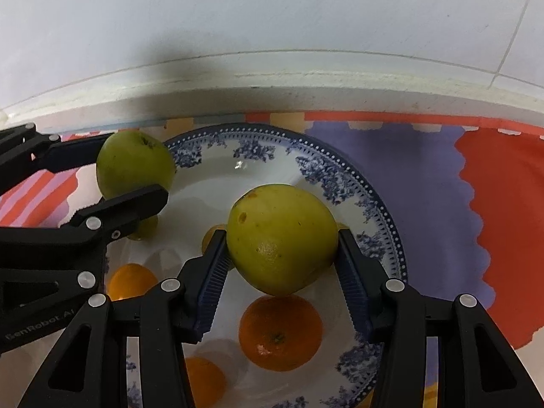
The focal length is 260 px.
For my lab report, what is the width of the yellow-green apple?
about 4.6 cm
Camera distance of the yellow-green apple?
about 9.5 cm
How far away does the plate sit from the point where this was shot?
about 15.1 cm
